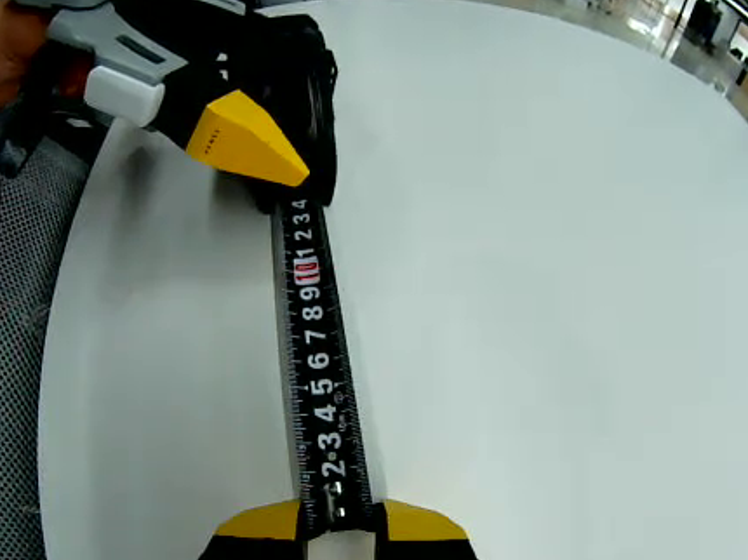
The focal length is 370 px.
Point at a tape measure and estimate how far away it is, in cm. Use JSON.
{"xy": [334, 493], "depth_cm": 10.7}
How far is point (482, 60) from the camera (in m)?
0.250
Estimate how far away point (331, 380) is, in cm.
12.3
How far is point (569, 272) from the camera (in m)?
0.164
